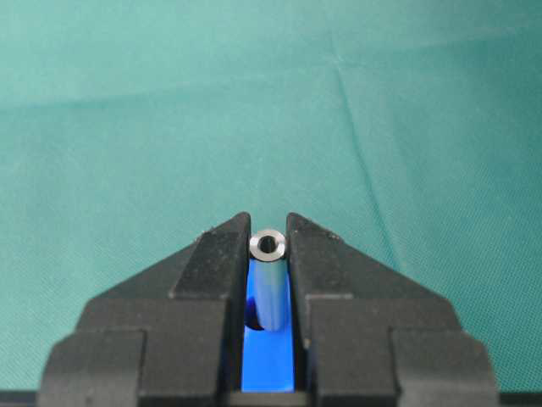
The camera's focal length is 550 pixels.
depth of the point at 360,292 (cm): 9.9
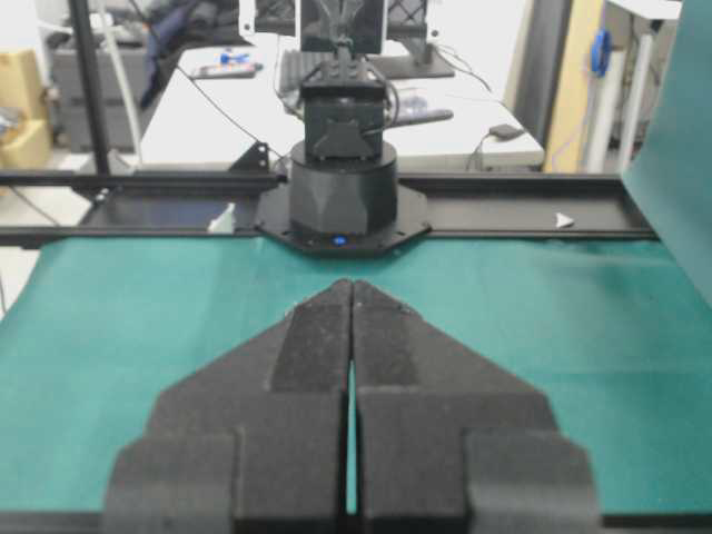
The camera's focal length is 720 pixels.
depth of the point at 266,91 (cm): 135.2
